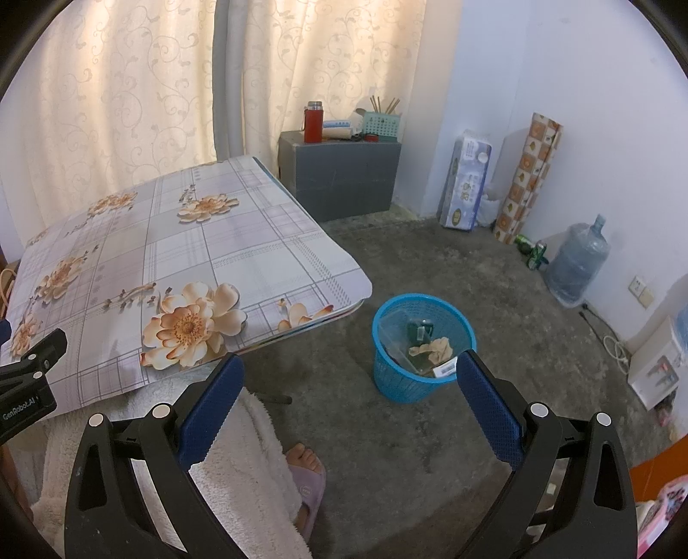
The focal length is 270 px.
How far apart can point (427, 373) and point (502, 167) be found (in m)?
1.443

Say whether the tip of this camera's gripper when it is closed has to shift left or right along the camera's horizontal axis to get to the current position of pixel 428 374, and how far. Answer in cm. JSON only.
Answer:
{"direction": "right", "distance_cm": 16.6}

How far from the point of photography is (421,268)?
1.064 m

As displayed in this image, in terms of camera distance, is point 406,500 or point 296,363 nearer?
point 406,500

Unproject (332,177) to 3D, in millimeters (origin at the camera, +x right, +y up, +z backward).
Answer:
(-79, 469, -1125)

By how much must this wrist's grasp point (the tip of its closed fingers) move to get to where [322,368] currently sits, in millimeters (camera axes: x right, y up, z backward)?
(-78, -205, -580)

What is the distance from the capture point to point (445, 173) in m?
1.264

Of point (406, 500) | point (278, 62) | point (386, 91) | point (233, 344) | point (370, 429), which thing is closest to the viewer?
point (233, 344)

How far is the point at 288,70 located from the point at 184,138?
549 millimetres

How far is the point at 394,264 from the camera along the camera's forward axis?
107.4 centimetres

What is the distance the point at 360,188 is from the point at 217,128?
28.94 inches

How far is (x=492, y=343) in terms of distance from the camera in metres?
0.809

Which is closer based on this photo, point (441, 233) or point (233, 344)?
point (233, 344)

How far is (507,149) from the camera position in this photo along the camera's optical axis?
4.156ft

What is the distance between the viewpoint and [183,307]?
0.764ft

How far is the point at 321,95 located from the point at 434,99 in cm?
56.1

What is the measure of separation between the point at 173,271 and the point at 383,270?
839mm

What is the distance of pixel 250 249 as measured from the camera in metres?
0.315

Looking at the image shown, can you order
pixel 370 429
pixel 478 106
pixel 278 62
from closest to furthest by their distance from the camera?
pixel 370 429 → pixel 278 62 → pixel 478 106

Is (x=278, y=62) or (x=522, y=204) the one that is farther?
(x=522, y=204)

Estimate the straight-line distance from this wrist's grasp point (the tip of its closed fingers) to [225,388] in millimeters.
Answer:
64

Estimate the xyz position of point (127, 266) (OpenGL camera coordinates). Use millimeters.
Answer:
(-307, 22, -271)

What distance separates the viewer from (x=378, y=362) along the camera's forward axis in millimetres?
567

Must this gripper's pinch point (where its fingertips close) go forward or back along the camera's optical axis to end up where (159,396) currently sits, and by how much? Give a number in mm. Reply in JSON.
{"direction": "forward", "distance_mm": 39}

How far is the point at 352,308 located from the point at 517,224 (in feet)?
4.624

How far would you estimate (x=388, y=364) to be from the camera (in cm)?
51.1

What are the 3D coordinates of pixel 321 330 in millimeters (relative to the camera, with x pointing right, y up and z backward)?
(-86, -150, -803)
